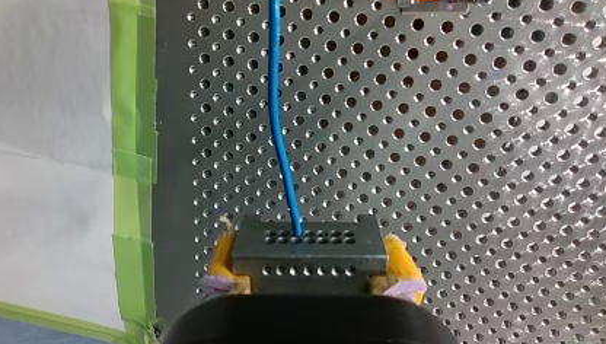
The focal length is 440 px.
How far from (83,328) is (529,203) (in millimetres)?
486

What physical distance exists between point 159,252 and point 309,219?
160mm

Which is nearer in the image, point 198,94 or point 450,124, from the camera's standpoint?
point 450,124

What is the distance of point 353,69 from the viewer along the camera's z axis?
0.33 metres

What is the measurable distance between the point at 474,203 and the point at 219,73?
0.23 meters

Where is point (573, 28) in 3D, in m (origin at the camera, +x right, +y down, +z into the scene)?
(0.178, -0.095, 0.292)

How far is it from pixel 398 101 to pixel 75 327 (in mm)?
447

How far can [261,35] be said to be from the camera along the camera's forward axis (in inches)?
13.22

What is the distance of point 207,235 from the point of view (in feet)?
1.36

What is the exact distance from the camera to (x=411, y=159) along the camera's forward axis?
0.35 meters

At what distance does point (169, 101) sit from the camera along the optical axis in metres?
0.37

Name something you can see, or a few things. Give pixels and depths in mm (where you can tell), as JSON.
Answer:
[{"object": "table", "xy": [466, 177], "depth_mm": 342}, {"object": "cable", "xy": [281, 142]}]

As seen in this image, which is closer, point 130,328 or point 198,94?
point 198,94

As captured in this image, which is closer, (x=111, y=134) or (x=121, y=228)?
(x=111, y=134)

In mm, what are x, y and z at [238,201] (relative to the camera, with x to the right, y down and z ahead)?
(-58, 27, 393)

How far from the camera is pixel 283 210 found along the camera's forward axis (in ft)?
1.27

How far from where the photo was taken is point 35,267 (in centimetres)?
48.3

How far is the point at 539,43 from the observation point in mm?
299
